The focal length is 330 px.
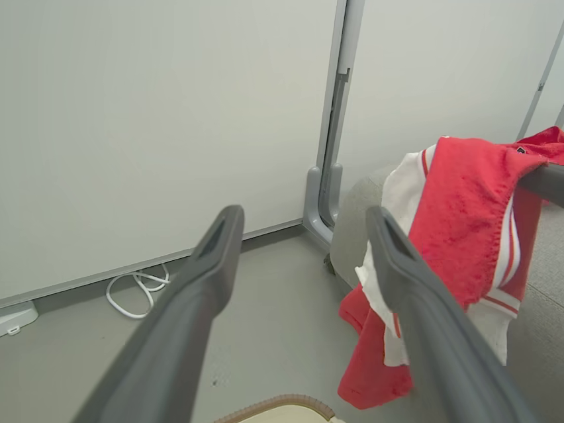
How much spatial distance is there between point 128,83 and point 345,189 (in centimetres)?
63.9

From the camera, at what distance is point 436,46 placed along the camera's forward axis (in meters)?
0.859

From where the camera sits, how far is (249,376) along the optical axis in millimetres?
626

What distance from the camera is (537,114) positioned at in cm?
127.6

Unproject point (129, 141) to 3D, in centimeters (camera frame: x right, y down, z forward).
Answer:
(-28.4, -13.3, 62.7)

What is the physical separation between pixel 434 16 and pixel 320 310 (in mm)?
828

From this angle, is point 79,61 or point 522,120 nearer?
point 79,61

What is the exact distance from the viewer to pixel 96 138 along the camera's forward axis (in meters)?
0.599

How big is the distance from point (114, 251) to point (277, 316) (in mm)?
377

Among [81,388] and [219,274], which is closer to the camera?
[219,274]

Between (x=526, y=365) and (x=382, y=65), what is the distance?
727mm

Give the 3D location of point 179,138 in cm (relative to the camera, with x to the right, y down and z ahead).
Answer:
(-20.6, -14.9, 66.6)

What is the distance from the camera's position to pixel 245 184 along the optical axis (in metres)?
0.799

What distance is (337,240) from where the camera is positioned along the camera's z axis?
0.693m

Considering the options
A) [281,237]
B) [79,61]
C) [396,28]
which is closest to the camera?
[79,61]

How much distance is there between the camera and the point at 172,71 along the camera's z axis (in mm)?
598

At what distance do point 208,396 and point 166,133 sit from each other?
1.604 ft

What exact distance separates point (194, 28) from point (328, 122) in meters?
0.387

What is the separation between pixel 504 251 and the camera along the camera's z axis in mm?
172

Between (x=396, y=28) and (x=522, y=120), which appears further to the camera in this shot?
(x=522, y=120)

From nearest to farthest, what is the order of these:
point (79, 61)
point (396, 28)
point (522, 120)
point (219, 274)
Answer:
point (219, 274)
point (79, 61)
point (396, 28)
point (522, 120)

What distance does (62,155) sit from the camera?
0.586m

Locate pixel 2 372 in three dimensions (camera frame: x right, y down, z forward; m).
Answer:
(-0.497, 0.286, 0.616)
